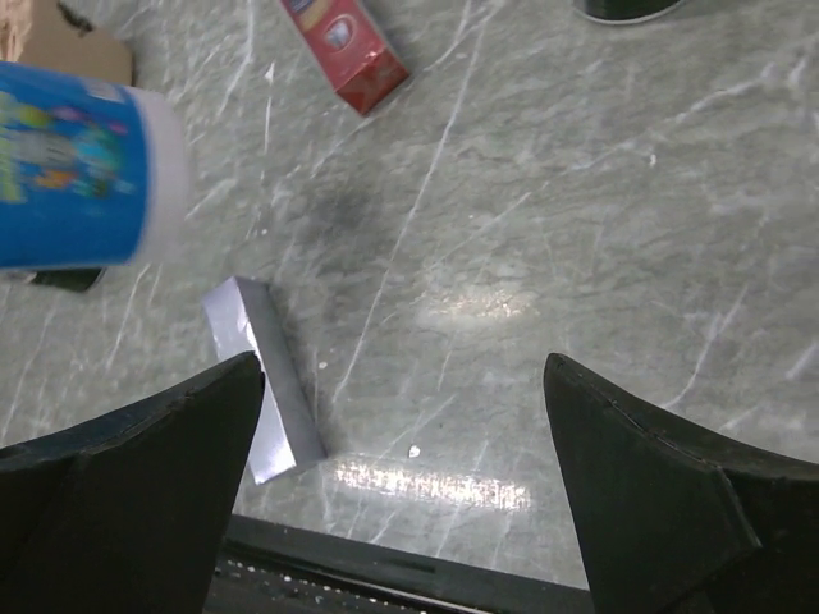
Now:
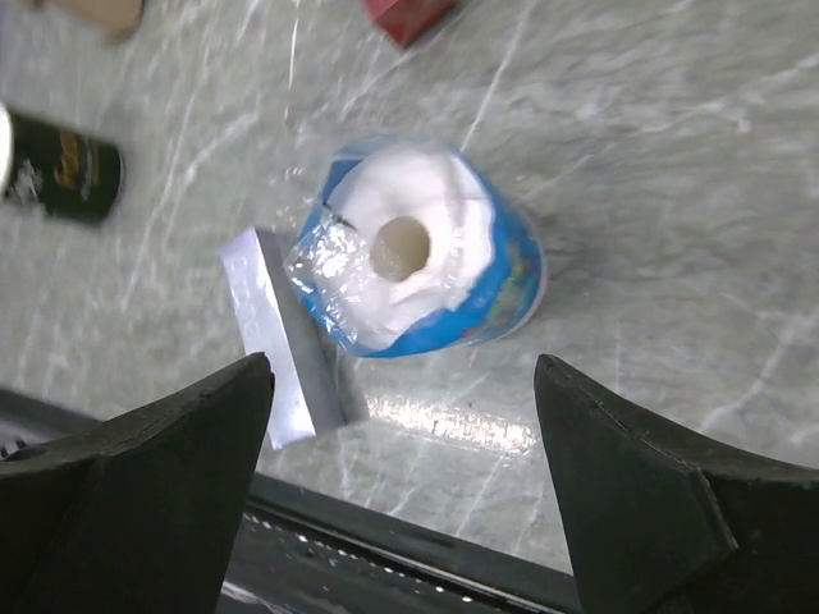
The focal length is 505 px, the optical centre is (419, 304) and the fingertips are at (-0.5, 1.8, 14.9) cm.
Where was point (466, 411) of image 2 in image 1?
[438, 431]
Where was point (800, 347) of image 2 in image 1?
[723, 342]
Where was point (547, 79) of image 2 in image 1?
[488, 132]
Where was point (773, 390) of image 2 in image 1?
[706, 383]
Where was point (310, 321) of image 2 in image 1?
[289, 361]
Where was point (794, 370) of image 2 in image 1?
[721, 363]
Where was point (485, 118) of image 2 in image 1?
[438, 168]
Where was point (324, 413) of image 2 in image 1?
[305, 447]
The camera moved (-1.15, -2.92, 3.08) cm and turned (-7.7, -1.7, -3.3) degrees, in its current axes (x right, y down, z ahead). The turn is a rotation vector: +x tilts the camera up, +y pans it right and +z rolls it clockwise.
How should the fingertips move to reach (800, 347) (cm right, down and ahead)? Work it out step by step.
In image 1: (723, 342)
Lens distortion: small
Without the rotation = (723, 342) rotated by (7.7, 1.7, 3.3) degrees = (742, 292)
Shift in x = 742 − 800 = -58 px
Pixels from centre = 742 − 419 = 323 px
Depth = (focal length × move right − pixels from centre × move ahead) ÷ shift = (505 × (-1.15) − 323 × 3.08) ÷ (-58) = (-580.75 − 994.84) ÷ (-58) = -1575.59 ÷ (-58) = 27.2 cm
Right of the camera ≈ 20.8 cm
Down from the camera ≈ 2.4 cm
Offset = (right, down, depth) − fingertips = (20.8, 2.4, 27.2) − (-0.5, 1.8, 14.9) = (21.3, 0.6, 12.3) cm
Between the fingers? no
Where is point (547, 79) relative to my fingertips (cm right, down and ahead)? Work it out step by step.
In image 1: (488, 132)
Lens distortion: small
Without the rotation = (488, 132) rotated by (7.7, 1.7, 3.3) degrees = (520, 56)
Shift in x = 520 − 547 = -27 px
Pixels from centre = 520 − 419 = 101 px
Depth = (focal length × move right − pixels from centre × move ahead) ÷ shift = (505 × (-1.15) − 101 × 3.08) ÷ (-27) = (-580.75 − 311.08) ÷ (-27) = -891.83 ÷ (-27) = 33.0 cm
Right of the camera = (x − centre x) × depth ÷ focal length = (547 − 419) × 33.0 ÷ 505 = 8.4 cm
Down from the camera = (y − centre y) × depth ÷ focal length = (79 − 304) × 33.0 ÷ 505 = -14.7 cm
Offset = (right, down, depth) − fingertips = (8.4, -14.7, 33.0) − (-0.5, 1.8, 14.9) = (8.9, -16.5, 18.1) cm
Between the fingers? no
